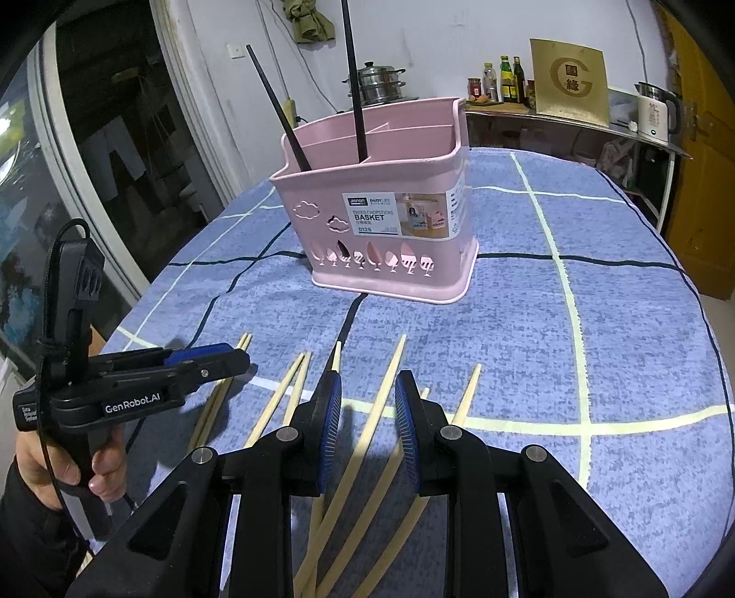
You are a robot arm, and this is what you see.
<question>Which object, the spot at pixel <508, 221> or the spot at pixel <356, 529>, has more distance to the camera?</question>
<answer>spot at pixel <508, 221></answer>
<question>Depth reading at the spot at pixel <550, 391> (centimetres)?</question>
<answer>13.5</answer>
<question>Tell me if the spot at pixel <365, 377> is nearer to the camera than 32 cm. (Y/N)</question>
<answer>Y.</answer>
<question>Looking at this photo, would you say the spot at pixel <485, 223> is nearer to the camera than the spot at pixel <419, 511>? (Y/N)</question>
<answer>N.</answer>
